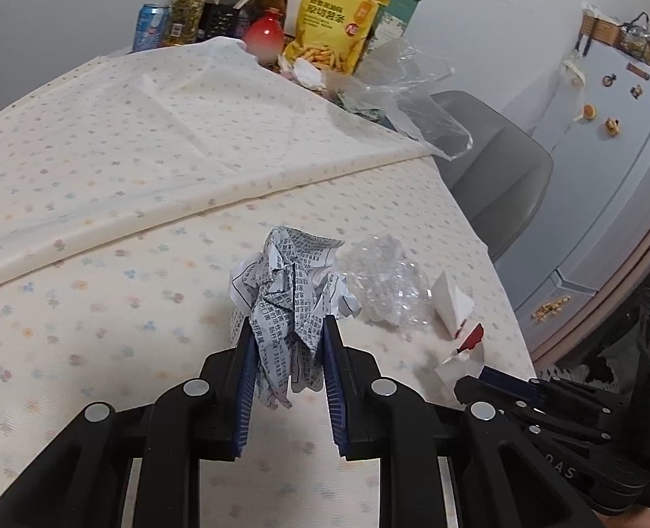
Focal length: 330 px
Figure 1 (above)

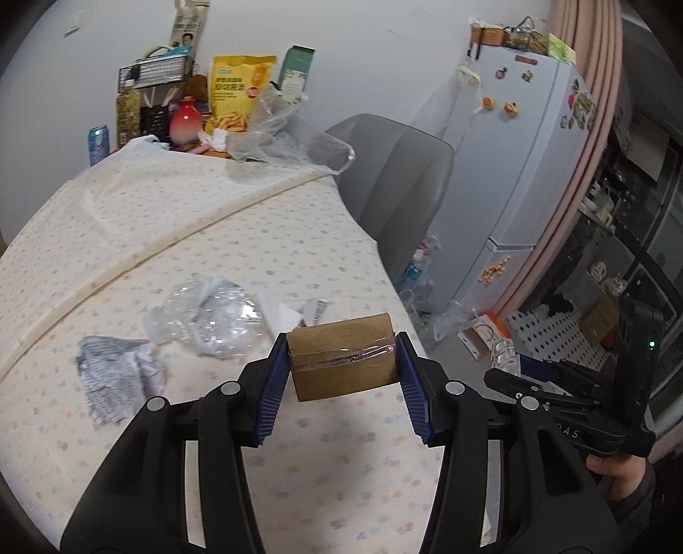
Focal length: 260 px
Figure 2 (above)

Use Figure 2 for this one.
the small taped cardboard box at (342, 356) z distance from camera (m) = 0.105
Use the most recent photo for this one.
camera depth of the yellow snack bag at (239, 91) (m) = 0.585
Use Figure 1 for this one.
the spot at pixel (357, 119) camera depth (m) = 0.570
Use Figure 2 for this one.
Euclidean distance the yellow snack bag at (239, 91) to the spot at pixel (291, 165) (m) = 0.337
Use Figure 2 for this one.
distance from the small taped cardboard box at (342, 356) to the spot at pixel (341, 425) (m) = 0.116
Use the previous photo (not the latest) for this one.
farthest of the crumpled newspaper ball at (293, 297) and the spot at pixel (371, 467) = spot at pixel (371, 467)
